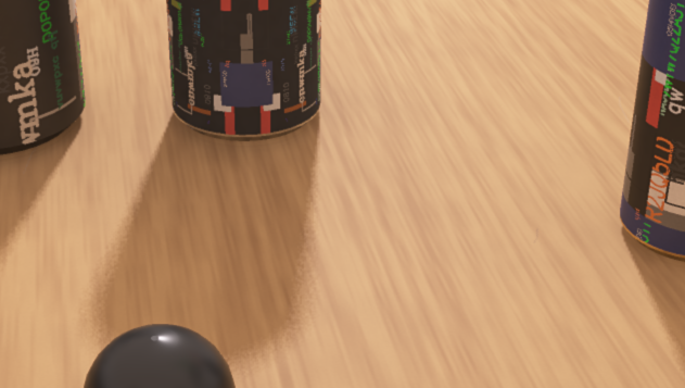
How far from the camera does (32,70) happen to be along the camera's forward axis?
1.647ft

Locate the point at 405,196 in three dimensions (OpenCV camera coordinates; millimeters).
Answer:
(25, 1, 492)

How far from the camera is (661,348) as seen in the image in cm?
40.8

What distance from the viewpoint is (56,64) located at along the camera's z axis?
1.679 ft

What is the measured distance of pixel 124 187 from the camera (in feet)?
1.625

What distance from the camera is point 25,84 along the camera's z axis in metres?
0.503

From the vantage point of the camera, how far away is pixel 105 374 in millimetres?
332

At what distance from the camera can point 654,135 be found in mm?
436

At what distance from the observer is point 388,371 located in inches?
15.55

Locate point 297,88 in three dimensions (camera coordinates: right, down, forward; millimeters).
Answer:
(-19, -45, 526)

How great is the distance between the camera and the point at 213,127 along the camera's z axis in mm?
526

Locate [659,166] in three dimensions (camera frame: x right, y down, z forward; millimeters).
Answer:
(112, -10, 439)
